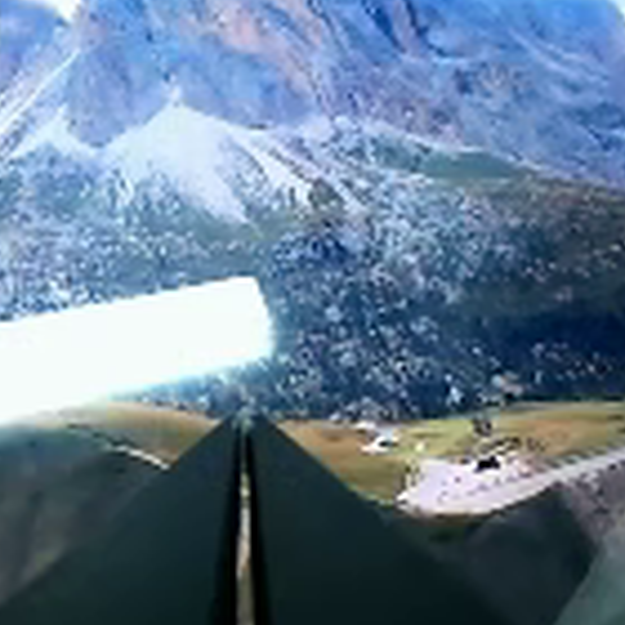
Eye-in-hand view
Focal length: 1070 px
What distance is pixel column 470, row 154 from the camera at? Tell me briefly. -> 35.8 in, roughly.
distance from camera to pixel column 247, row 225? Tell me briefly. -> About 31.0 in.
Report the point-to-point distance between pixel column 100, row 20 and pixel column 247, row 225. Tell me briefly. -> roughly 7.6 in
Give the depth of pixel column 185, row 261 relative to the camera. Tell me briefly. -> Its depth is about 29.6 in.
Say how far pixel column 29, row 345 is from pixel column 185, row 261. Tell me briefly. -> Straight line: 5.2 in.
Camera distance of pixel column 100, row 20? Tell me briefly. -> 31.3 in.
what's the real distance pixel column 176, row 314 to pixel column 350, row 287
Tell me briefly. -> Looks like 5.7 in.
